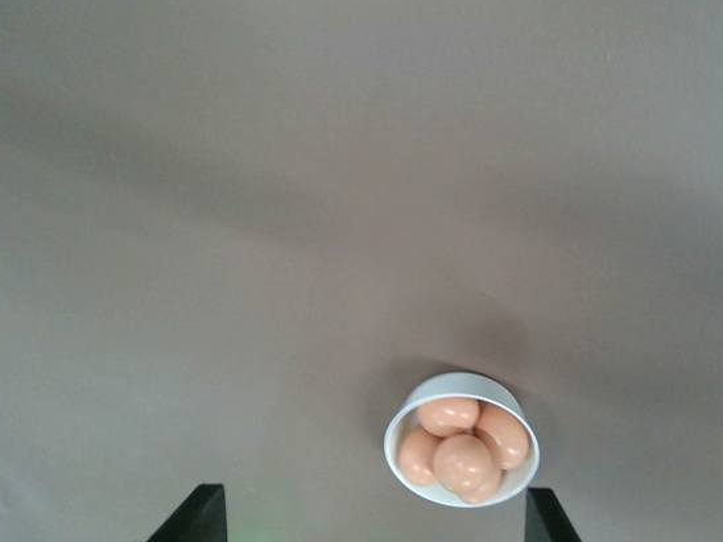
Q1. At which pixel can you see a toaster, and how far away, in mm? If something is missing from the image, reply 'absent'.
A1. absent

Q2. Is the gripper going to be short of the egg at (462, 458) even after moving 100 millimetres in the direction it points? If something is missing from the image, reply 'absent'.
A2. Yes.

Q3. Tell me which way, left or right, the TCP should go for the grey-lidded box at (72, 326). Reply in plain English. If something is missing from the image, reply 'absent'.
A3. absent

